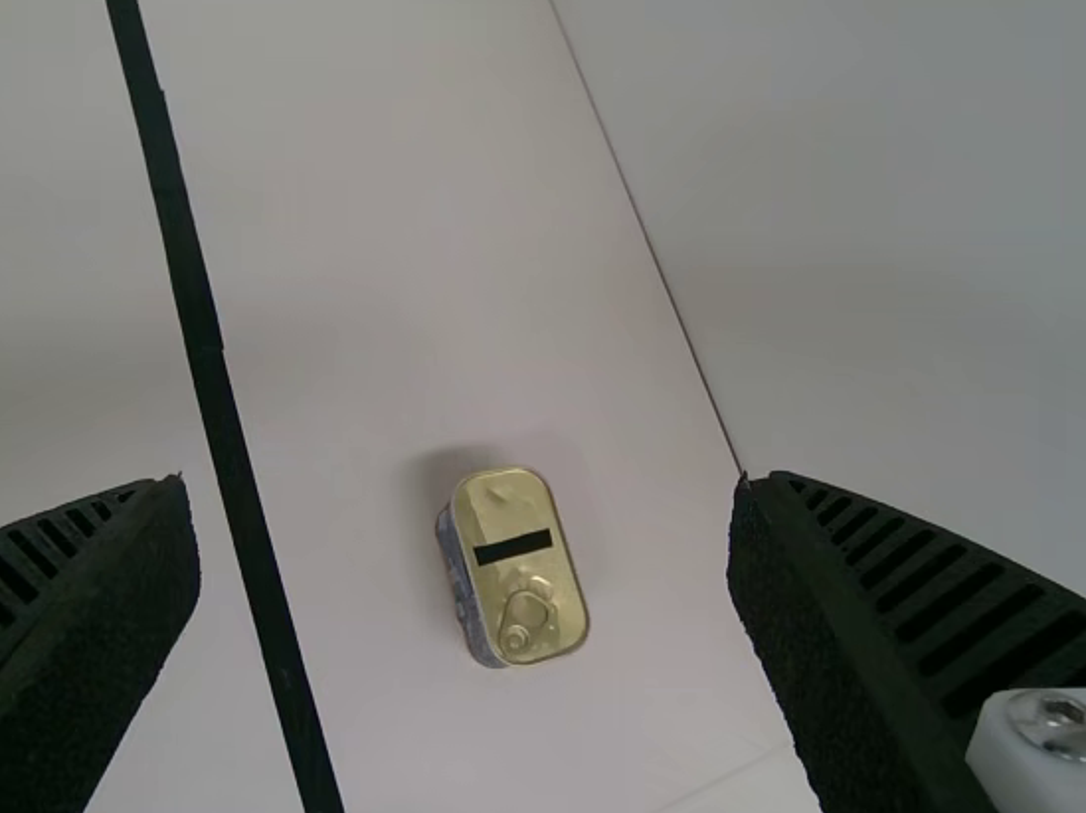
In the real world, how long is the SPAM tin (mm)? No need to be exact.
100

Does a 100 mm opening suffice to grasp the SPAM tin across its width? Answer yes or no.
Yes

